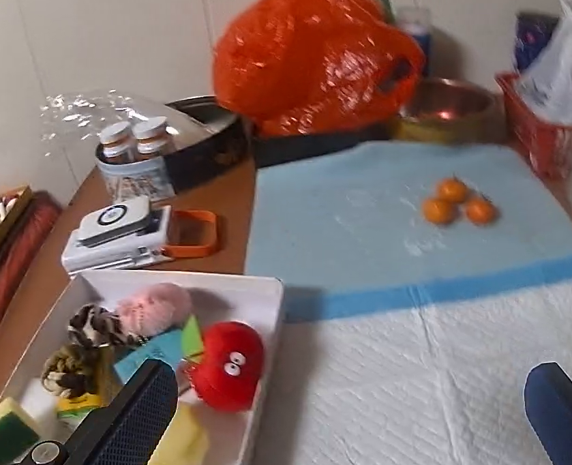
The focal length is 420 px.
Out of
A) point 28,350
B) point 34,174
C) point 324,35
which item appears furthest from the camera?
point 34,174

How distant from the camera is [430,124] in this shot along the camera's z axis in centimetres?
54.6

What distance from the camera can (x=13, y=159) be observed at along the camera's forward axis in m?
0.863

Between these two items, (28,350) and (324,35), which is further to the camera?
(324,35)

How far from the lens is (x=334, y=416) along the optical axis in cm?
30.3

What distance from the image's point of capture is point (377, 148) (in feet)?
1.881

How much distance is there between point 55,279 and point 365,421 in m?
0.434

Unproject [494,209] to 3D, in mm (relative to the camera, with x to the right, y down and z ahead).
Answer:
(241, -29, 445)

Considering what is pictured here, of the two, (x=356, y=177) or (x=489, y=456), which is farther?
(x=356, y=177)

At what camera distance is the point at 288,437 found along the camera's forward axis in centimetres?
29.6

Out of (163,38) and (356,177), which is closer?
(356,177)

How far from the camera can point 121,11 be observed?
27.21 inches

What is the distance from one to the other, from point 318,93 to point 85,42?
51.6cm

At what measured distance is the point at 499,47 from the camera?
0.728 meters

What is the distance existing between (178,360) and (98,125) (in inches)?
22.42

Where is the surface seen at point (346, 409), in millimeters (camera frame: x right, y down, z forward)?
(45, 139, 307)

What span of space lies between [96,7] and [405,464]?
34.31 inches

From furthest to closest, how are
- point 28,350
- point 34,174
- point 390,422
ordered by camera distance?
point 34,174 → point 28,350 → point 390,422

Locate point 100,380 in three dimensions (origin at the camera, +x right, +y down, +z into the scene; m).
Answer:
(-0.167, 0.126, 0.328)

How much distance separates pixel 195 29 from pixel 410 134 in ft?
1.509

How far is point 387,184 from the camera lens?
54.8cm

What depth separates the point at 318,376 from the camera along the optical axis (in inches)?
13.26

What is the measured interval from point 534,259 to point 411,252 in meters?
0.139
